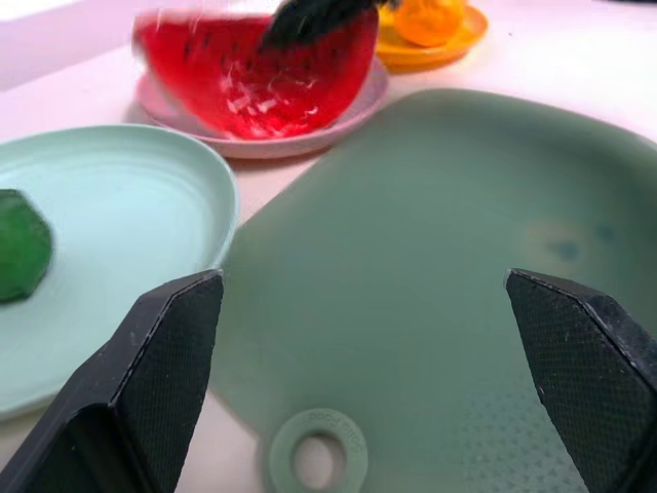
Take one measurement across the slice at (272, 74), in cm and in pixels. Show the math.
Actual span ≈ 14.4 cm
Edge pixels: (155, 76), (367, 73)
Apparent span = √((367 - 155)² + (76 - 73)²) = 212 px
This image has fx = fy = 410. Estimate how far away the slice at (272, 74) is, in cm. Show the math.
Depth = focal length × actual span / apparent span = 410 × 14.4 / 212 = 27.8 cm
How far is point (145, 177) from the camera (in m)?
0.24
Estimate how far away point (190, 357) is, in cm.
7.9
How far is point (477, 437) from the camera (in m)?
0.14
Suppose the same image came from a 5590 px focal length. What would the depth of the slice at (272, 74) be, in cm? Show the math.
Depth = focal length × actual span / apparent span = 5590 × 14.4 / 212 = 379.7 cm
